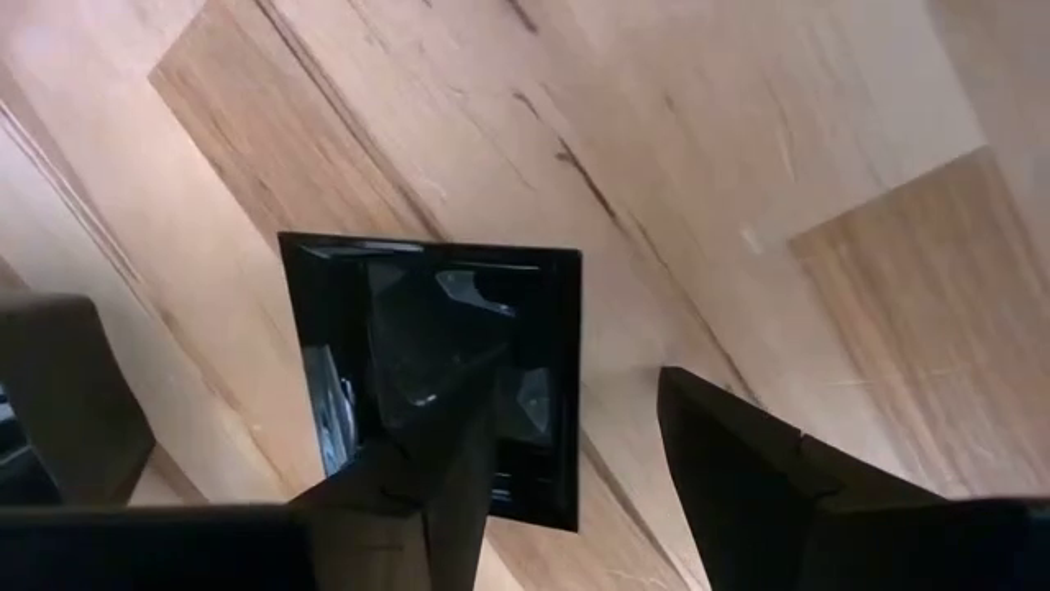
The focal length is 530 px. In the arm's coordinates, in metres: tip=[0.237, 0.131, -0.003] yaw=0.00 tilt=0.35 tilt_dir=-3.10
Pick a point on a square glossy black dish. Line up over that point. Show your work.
Square glossy black dish: pixel (414, 311)
Going straight down, the gripper lands at: (595, 374)
Error right in the image ≈ -0.040 m
Error up in the image ≈ 0.011 m
Image right, in the arm's axes = (cos(yaw), sin(yaw)) = (cos(0.00), sin(0.00)) = (1.000, 0.000)
Image up, in the arm's axes = (-sin(yaw), cos(yaw)) = (0.000, 1.000)
Move = error right · image right + error up · image up = -0.040 · (1.000, 0.000) + 0.011 · (0.000, 1.000) = (-0.040, 0.011) m
Target = tip + move = (0.237, 0.131) + (-0.040, 0.011) = (0.197, 0.142) m
Length of the move = √((-0.040)² + 0.011²) = 0.041 m
Lined up before moving (within 0.02 m)? 0.041 ≥ 0.02, so no
